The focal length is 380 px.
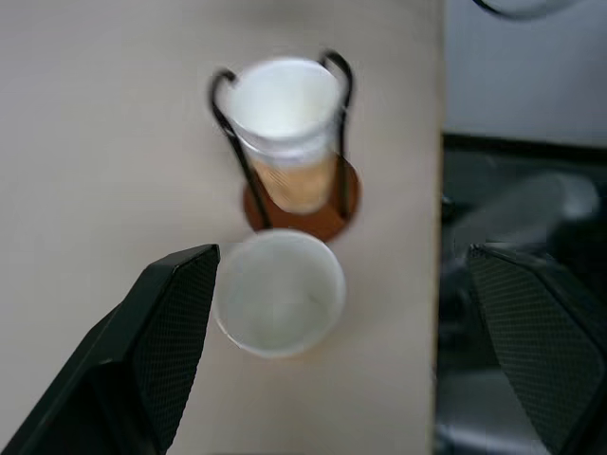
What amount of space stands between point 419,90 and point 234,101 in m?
0.23

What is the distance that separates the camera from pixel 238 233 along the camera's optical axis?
327mm

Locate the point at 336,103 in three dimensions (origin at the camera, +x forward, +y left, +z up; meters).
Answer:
(0.233, -0.020, 0.078)

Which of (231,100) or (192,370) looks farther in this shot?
(231,100)

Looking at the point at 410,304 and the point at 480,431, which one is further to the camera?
the point at 480,431

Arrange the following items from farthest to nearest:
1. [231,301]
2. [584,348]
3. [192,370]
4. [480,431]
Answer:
[480,431] > [231,301] > [192,370] > [584,348]

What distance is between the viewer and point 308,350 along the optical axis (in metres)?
0.28

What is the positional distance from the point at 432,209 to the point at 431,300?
0.262 ft

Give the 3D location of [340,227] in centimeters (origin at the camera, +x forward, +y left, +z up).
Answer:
(31.0, -3.0, 0.1)

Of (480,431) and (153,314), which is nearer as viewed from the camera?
(153,314)

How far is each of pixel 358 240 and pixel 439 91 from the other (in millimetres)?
189

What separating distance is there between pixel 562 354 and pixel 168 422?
0.245ft

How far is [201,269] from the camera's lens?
90 millimetres

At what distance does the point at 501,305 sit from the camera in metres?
0.09

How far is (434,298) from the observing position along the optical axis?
28.7 centimetres

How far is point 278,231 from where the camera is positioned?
0.23m

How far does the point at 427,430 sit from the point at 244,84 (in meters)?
0.26

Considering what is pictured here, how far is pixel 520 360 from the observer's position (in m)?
0.08

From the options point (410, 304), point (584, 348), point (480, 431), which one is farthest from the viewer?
point (480, 431)

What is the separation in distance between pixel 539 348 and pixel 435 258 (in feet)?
0.77

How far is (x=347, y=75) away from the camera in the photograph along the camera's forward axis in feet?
0.78

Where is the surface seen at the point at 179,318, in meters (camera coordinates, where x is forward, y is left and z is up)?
(0.076, 0.025, -0.018)

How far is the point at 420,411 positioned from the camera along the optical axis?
0.25 meters
